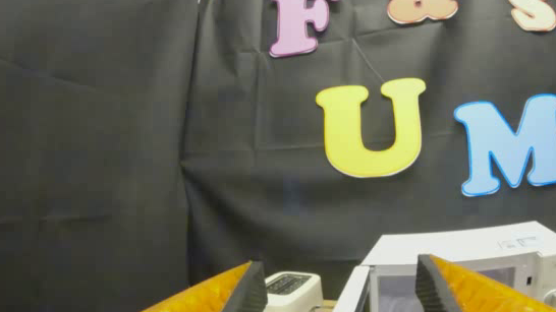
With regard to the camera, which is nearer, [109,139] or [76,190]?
[76,190]

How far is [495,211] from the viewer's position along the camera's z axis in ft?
2.562

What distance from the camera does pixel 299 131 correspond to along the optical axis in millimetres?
1035

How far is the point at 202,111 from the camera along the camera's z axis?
1.169 m

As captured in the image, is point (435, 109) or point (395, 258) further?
point (435, 109)

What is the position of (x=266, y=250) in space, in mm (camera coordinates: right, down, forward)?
(-47, 351, 1024)

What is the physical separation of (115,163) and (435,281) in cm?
94.9

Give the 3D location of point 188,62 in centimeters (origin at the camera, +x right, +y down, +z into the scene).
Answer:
(-36.6, -40.8, 121.6)

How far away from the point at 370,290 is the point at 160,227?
0.703 m

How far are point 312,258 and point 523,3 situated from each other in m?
1.235

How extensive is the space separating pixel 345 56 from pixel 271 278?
819 millimetres

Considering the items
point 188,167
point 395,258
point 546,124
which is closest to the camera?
point 395,258

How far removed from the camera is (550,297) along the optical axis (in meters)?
0.403

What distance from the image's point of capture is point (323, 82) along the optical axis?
3.404 feet

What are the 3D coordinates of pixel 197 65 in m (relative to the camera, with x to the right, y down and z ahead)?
(-0.333, -0.397, 1.227)

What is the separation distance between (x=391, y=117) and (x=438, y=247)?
47.8cm

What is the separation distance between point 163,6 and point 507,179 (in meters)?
1.380

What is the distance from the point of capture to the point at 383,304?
0.576m

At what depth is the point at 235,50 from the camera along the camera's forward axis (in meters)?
1.199

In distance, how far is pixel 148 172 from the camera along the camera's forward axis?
3.267ft

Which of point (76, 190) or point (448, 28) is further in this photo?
point (448, 28)

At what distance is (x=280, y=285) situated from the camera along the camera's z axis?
0.753 metres

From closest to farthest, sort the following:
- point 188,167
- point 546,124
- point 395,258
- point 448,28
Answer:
point 395,258, point 546,124, point 448,28, point 188,167
